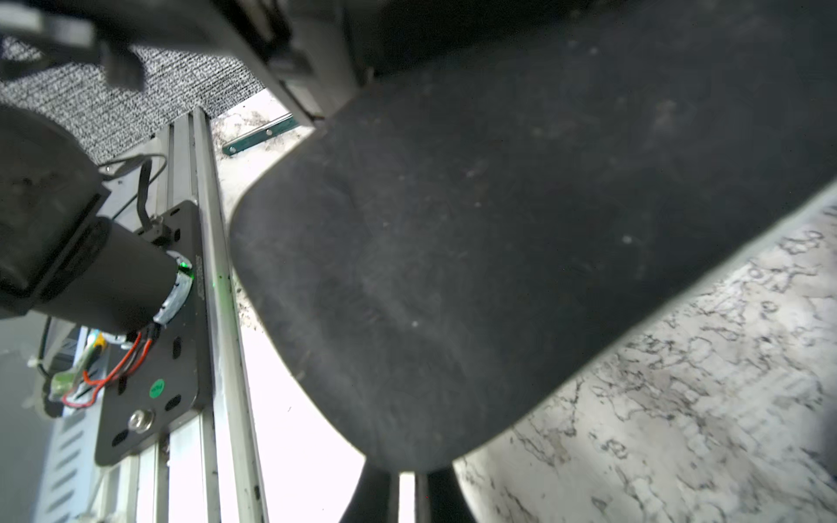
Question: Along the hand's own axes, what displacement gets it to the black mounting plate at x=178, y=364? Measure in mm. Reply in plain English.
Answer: Shift 151 millimeters left, 59 millimeters down and 78 millimeters forward.

